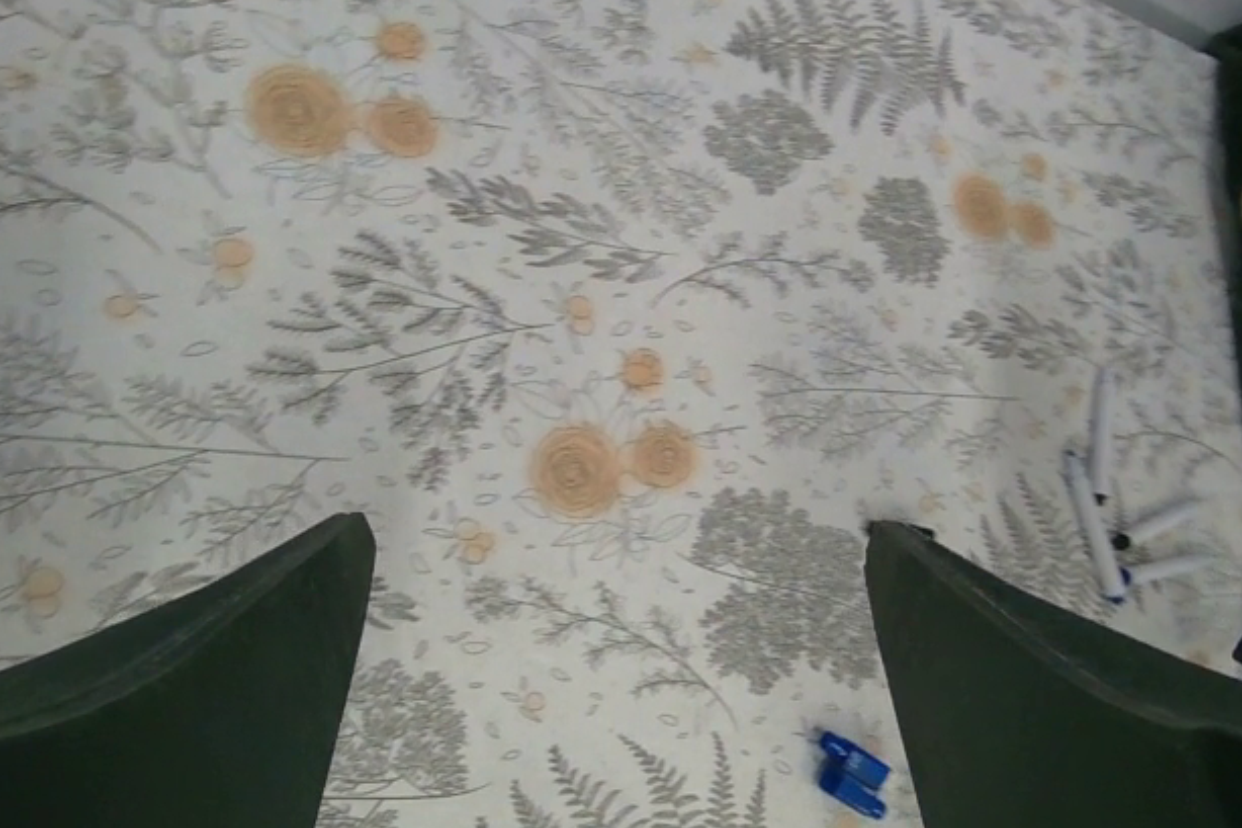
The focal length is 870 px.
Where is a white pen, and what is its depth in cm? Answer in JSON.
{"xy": [1111, 577], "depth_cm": 46.7}
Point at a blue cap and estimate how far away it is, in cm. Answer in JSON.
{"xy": [842, 788], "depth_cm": 37.4}
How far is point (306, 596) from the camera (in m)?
0.117
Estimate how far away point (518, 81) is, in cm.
38.6
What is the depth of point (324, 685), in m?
0.125
